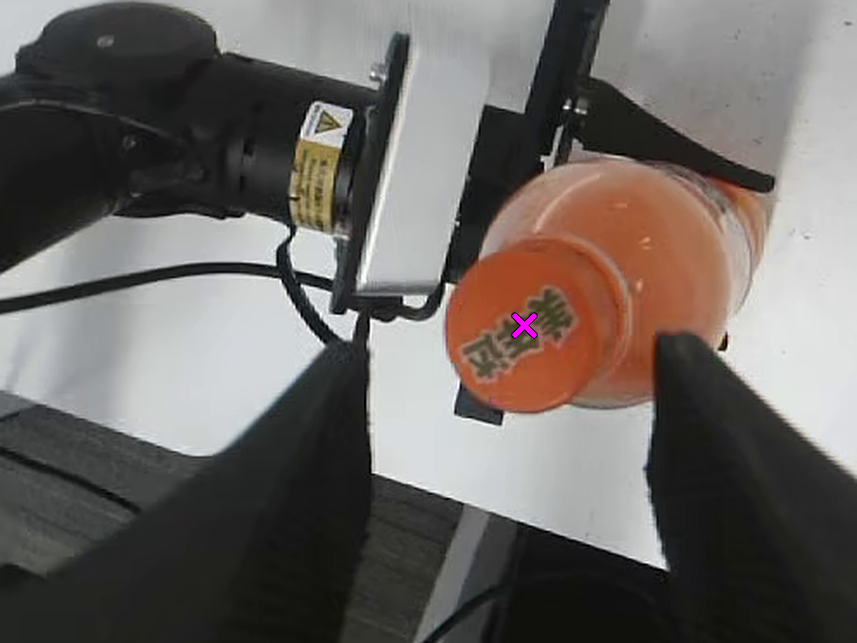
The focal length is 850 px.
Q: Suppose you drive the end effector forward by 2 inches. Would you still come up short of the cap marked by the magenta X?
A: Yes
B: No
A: B
